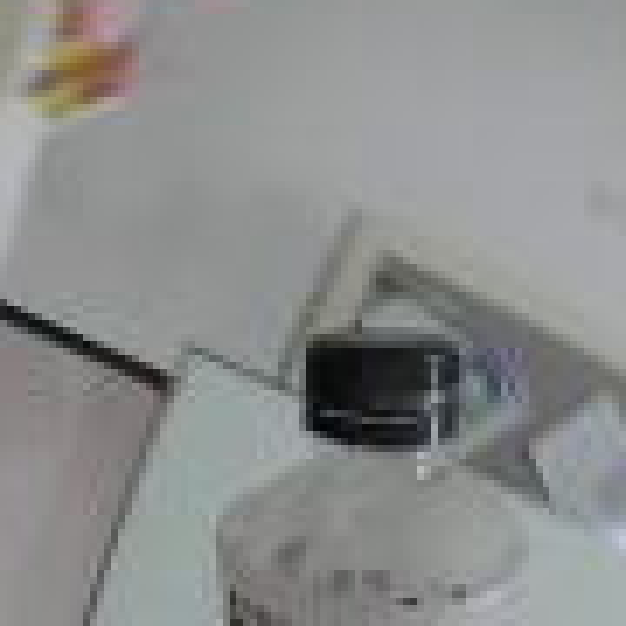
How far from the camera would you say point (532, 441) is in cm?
roughly 107.1 cm
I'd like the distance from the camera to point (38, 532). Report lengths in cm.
roughly 102.8 cm
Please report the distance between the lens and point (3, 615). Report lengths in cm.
roughly 99.8 cm
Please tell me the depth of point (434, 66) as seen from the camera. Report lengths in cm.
roughly 120.8 cm
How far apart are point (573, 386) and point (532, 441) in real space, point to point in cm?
roughly 13.9 cm
